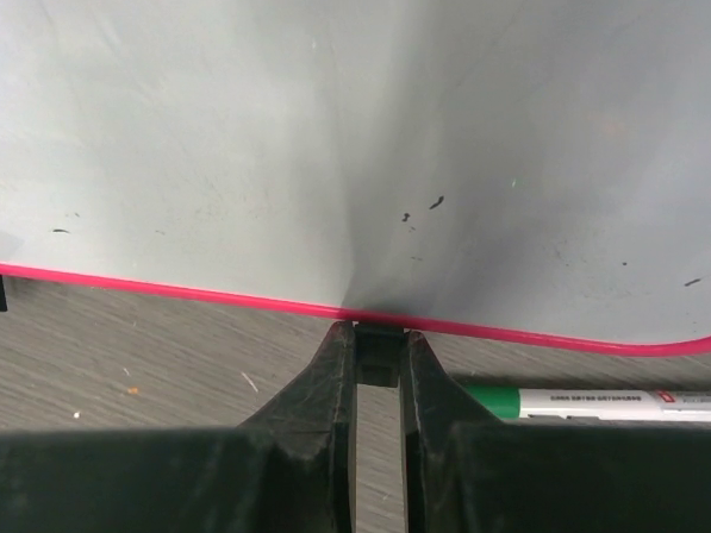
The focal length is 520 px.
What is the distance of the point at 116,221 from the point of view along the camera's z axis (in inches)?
4.89

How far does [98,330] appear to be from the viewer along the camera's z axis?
0.654 feet

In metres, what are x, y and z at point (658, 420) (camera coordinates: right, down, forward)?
(0.105, 0.054, 0.169)

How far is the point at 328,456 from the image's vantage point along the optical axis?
67mm

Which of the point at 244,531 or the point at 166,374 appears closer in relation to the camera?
the point at 244,531

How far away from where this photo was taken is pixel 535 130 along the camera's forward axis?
0.090 metres

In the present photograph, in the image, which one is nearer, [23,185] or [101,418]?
[23,185]

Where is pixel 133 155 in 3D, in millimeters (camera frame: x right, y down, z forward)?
(-44, -22, 107)

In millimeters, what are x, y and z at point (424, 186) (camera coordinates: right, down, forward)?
(14, -16, 101)

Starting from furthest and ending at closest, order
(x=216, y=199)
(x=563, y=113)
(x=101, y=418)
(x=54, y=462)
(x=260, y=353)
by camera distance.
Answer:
1. (x=101, y=418)
2. (x=260, y=353)
3. (x=216, y=199)
4. (x=563, y=113)
5. (x=54, y=462)

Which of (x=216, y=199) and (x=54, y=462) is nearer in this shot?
(x=54, y=462)

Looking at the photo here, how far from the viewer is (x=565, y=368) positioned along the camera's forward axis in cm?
17.7

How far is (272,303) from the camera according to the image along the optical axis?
144 mm

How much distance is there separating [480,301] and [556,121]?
52mm

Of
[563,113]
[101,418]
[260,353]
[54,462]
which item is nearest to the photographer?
[54,462]

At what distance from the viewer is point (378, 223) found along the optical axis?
11.1cm

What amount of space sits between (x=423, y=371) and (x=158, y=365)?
132mm

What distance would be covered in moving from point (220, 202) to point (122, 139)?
22mm

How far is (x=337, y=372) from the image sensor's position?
105mm

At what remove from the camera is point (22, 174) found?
117 millimetres

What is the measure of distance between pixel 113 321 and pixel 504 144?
0.533ft

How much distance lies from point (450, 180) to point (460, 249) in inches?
0.80

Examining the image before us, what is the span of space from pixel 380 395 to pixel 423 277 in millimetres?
81
